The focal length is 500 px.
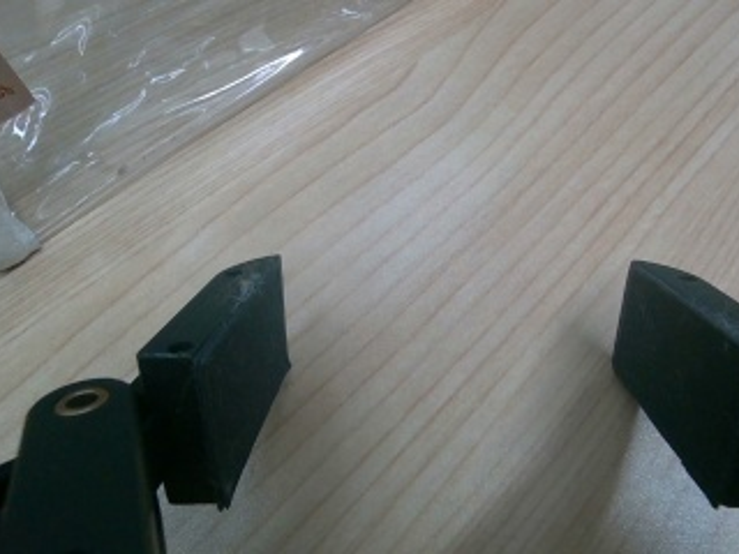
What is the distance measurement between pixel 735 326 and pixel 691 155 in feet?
0.277

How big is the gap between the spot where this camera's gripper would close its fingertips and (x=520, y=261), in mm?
21

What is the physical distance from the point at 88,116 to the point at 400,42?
9.0 cm

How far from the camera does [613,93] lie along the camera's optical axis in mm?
137

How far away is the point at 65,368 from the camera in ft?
0.360

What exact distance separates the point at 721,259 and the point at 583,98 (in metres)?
0.057

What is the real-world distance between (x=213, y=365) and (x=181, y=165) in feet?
0.277

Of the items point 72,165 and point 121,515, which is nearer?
point 121,515

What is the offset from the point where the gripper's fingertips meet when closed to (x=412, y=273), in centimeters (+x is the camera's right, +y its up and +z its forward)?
(-0.8, 0.8, 0.3)

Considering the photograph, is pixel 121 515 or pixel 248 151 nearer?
pixel 121 515

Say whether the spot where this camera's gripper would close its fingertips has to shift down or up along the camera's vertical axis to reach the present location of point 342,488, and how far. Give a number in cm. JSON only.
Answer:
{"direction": "down", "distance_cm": 3.3}

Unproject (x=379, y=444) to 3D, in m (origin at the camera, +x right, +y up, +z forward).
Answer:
(0.002, -0.033, 0.099)

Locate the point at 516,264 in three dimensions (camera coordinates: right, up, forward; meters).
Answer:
(0.034, 0.003, 0.114)

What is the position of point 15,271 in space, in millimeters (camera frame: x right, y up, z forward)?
(-81, 1, 121)

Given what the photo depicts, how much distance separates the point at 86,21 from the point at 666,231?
17.8 cm

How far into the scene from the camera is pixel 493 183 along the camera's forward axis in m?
0.125

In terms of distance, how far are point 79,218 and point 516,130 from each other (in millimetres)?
113

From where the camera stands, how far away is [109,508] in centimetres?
4.8

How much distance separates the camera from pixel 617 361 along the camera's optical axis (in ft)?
0.328

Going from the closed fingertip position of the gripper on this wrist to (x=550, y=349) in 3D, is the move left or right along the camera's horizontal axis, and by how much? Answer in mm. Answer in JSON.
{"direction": "right", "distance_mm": 21}

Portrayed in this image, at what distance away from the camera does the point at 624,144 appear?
0.128 m

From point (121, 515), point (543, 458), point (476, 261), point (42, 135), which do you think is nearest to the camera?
point (121, 515)

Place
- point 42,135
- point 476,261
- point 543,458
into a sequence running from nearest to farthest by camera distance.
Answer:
1. point 543,458
2. point 476,261
3. point 42,135

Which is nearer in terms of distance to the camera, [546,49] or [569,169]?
[569,169]

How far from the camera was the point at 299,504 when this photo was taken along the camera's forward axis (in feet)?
0.311

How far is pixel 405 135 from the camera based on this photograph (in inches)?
5.26

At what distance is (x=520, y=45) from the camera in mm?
147
